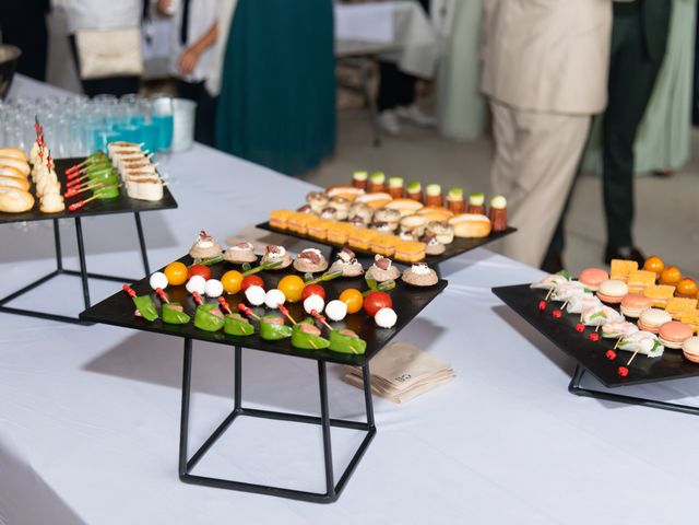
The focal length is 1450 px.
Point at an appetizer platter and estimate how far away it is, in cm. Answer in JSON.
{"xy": [274, 300], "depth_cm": 142.9}
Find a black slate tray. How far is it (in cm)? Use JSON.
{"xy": [332, 289], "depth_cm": 148.7}
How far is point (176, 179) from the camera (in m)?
2.289
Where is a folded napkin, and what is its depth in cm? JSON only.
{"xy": [402, 372], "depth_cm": 157.0}
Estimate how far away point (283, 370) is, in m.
1.605
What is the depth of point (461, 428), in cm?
149.5
